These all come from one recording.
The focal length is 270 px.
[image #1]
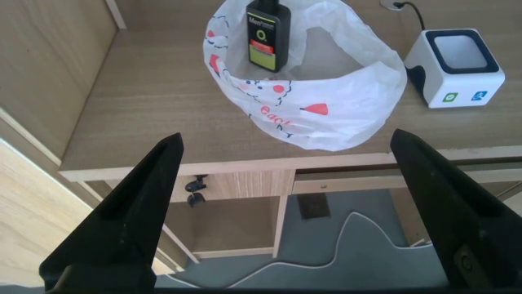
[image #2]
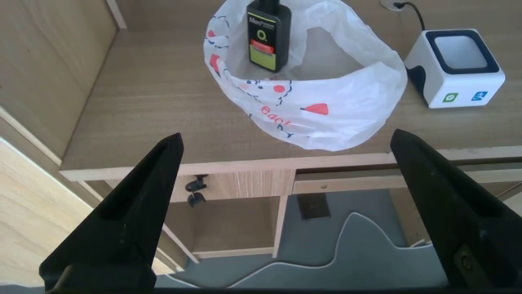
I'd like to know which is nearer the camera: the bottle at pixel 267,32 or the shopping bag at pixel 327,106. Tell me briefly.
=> The shopping bag is the nearer one.
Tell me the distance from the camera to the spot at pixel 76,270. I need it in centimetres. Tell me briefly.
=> Looks like 6.5 cm.
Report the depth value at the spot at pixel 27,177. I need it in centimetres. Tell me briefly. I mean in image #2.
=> Around 34.8 cm.
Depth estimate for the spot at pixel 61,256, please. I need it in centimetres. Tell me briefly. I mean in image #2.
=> Estimated at 7.1 cm.
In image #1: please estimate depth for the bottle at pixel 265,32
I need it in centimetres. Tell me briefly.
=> Looks like 40.3 cm.
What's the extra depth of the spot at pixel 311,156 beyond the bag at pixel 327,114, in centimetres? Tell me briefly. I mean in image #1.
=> The spot at pixel 311,156 is 6.6 cm farther back.
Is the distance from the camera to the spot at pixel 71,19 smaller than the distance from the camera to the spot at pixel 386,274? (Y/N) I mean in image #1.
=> Y
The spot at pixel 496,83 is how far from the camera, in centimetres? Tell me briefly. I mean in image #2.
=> Approximately 39.1 cm.
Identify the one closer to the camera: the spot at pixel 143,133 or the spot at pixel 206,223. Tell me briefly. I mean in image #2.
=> Going with the spot at pixel 143,133.
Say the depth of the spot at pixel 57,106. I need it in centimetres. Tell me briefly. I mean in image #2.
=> I'd estimate 35.4 cm.
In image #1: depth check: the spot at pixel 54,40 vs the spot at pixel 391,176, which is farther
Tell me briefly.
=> That's the spot at pixel 391,176.
